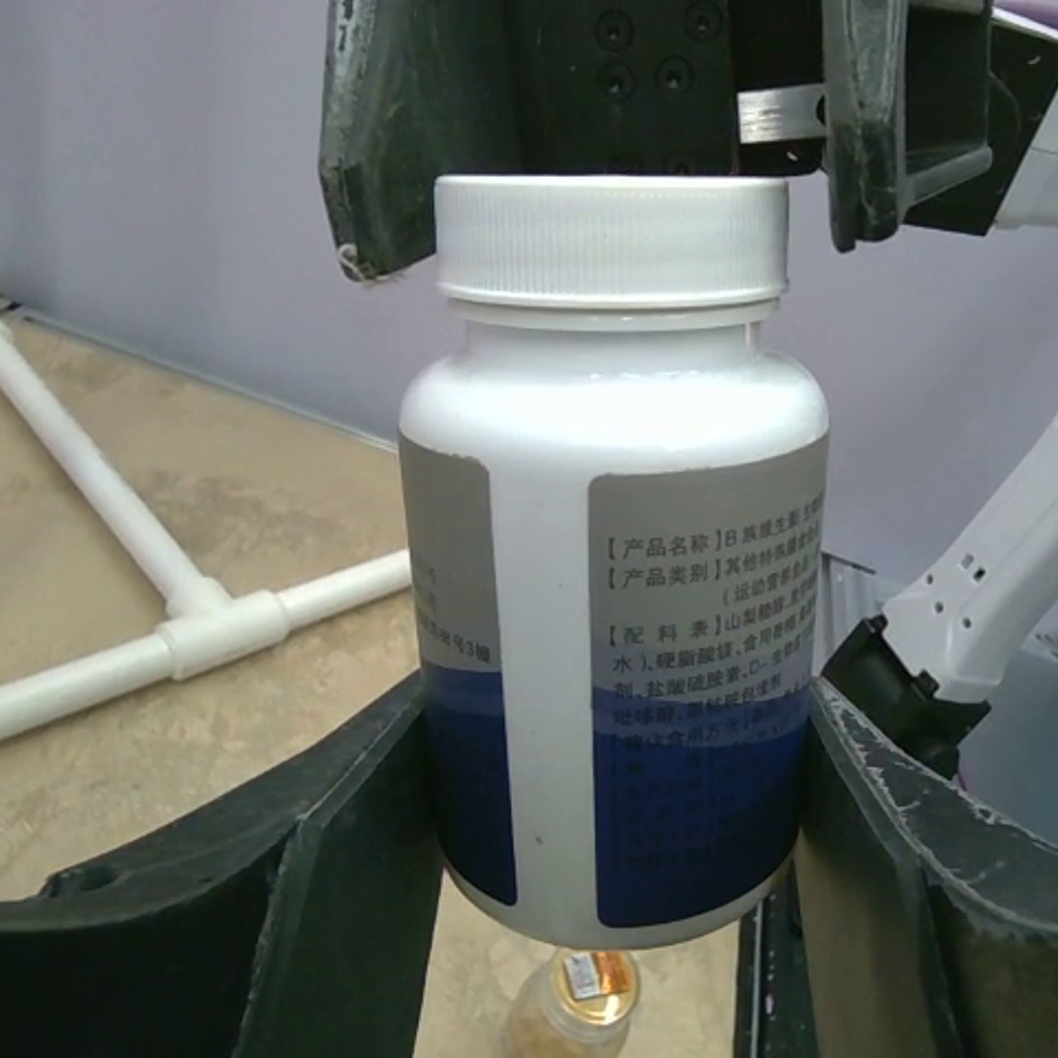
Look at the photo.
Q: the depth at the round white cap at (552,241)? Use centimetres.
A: 8.8 centimetres
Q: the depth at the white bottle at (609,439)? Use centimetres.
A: 9.2 centimetres
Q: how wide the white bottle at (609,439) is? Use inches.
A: 1.8 inches
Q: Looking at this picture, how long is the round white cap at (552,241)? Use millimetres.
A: 35 millimetres
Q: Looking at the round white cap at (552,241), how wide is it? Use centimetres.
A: 1.2 centimetres
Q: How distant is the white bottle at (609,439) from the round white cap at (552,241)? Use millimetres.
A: 19 millimetres
